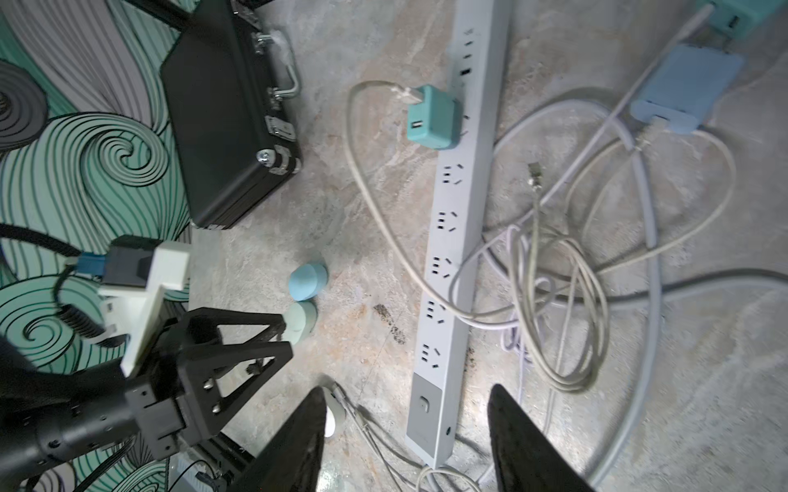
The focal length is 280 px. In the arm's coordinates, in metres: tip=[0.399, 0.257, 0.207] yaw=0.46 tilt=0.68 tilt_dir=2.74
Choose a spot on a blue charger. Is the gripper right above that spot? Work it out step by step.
Blue charger: at (686, 87)
Where the gripper would land: (498, 304)
Gap right in the image ≈ 0.134 m
Gap up in the image ≈ 0.159 m
Image right, in the arm's axes = (cos(yaw), sin(yaw)) = (cos(0.46), sin(0.46)) = (0.896, 0.444)
Image up, in the arm's axes = (-sin(yaw), cos(yaw)) = (-0.444, 0.896)
Move = gap right · image right + gap up · image up = 0.134 · (0.896, 0.444) + 0.159 · (-0.444, 0.896) = (0.049, 0.202) m
Target = tip + move = (0.399, 0.257) + (0.049, 0.202) = (0.448, 0.459) m
Length of the move = √(0.049² + 0.202²) = 0.208 m
Lined up (within 0.02 m)? 0.208 ≥ 0.02, so no
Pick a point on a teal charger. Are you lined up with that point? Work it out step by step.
Teal charger: at (433, 117)
Where the gripper would land: (498, 304)
Gap right in the image ≈ -0.039 m
Gap up in the image ≈ 0.153 m
Image right, in the arm's axes = (cos(yaw), sin(yaw)) = (cos(0.46), sin(0.46)) = (0.896, 0.444)
Image up, in the arm's axes = (-sin(yaw), cos(yaw)) = (-0.444, 0.896)
Move = gap right · image right + gap up · image up = -0.039 · (0.896, 0.444) + 0.153 · (-0.444, 0.896) = (-0.103, 0.120) m
Target = tip + move = (0.399, 0.257) + (-0.103, 0.120) = (0.296, 0.377) m
Length of the move = √((-0.103)² + 0.120²) = 0.158 m
Lined up (within 0.02 m)? 0.158 ≥ 0.02, so no
